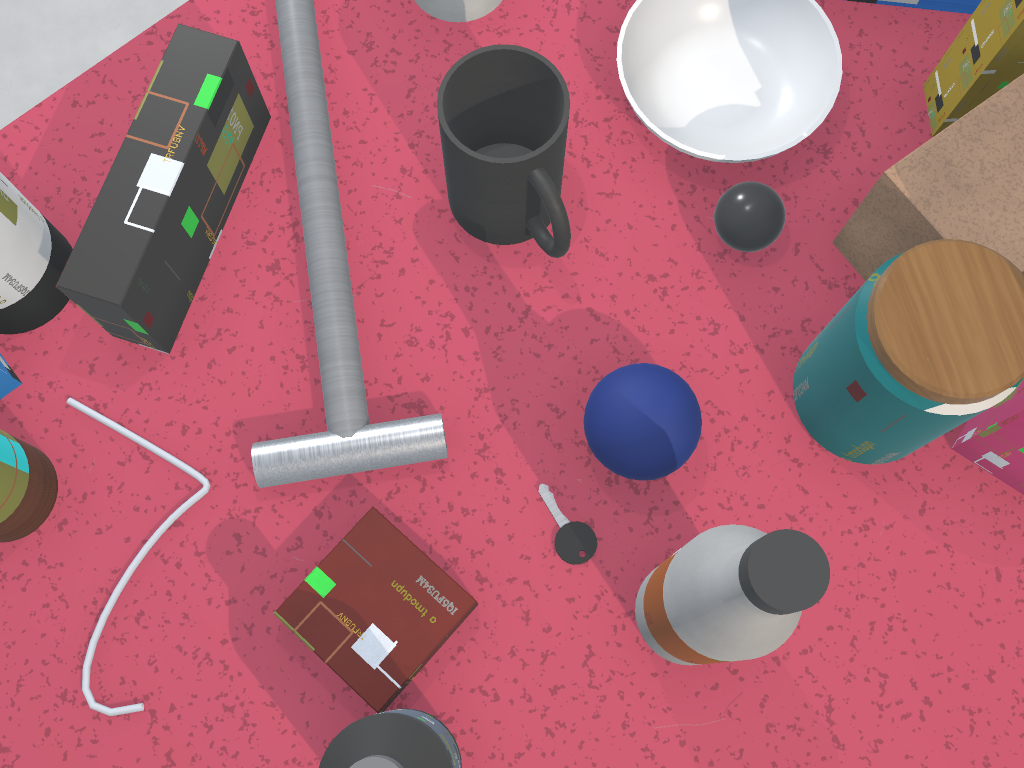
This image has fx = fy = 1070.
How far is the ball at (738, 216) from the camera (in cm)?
62.7
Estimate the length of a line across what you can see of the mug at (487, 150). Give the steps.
Actual span ≈ 6.7 cm
Opposite edges: (442, 151), (564, 150)
Apparent span = √((564 − 442)² + (151 − 150)²) = 122 px
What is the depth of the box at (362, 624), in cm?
57.2
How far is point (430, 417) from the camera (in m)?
0.62
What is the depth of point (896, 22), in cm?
71.8
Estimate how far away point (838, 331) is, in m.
0.56
